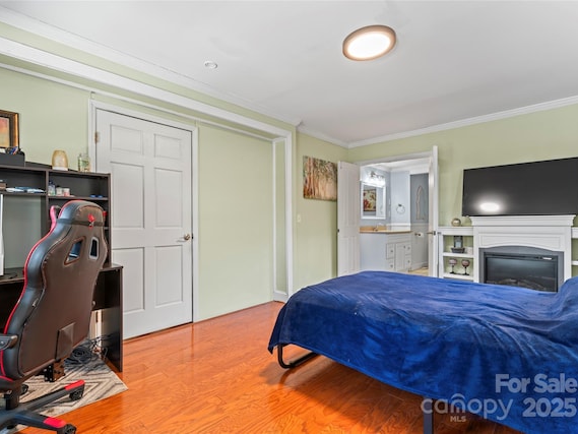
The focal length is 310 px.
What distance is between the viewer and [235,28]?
2.29 m

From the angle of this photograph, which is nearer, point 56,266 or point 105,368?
point 56,266

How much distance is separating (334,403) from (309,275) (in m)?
2.86

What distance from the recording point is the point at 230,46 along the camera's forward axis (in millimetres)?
2509

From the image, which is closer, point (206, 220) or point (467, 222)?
point (206, 220)

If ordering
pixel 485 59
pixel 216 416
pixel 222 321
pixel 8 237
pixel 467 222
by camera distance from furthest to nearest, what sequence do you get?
pixel 467 222 → pixel 222 321 → pixel 485 59 → pixel 8 237 → pixel 216 416

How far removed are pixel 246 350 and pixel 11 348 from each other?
1769 millimetres

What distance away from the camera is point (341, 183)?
17.0 feet

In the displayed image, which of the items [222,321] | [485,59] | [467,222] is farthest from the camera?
[467,222]

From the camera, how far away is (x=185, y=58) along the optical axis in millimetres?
2671

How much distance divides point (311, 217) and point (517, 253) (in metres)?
2.66

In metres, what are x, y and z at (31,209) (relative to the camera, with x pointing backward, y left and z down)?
(-2.33, 2.03, -0.06)

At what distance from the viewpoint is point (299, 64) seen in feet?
9.28

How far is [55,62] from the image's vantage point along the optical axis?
2262 millimetres

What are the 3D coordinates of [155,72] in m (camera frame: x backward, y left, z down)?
(-2.81, 1.24, -1.34)

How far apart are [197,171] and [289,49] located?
1622 millimetres

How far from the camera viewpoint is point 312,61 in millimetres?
2782

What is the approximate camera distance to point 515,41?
2546 millimetres

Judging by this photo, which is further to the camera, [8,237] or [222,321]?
[222,321]

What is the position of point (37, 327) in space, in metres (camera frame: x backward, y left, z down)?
(-1.35, 1.15, 0.50)

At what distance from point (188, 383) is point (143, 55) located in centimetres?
268

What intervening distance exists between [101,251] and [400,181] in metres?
7.10

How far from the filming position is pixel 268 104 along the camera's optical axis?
3.71 metres
